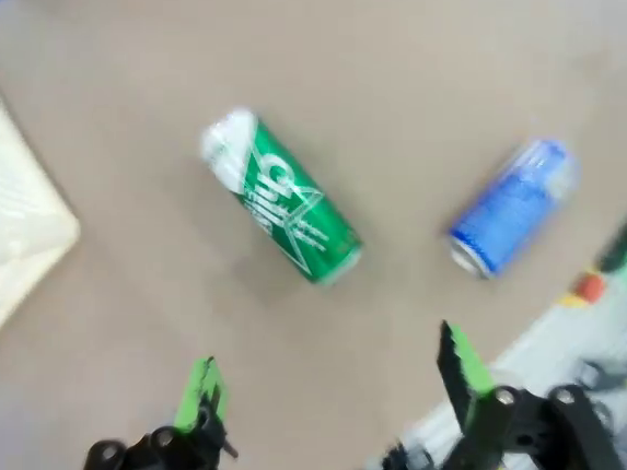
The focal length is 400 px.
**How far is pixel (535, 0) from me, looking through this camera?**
About 32.4 centimeters.

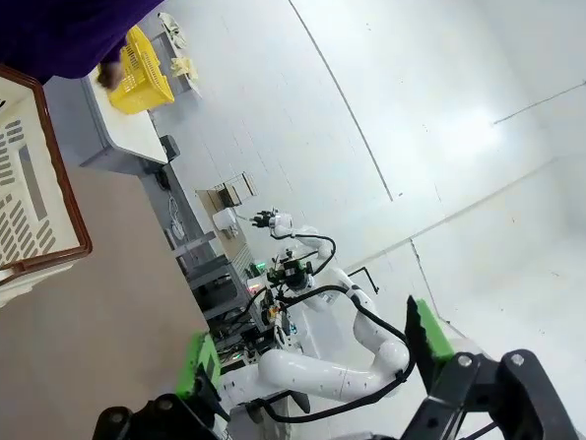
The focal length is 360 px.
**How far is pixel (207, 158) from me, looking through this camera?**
About 451.6 centimeters.

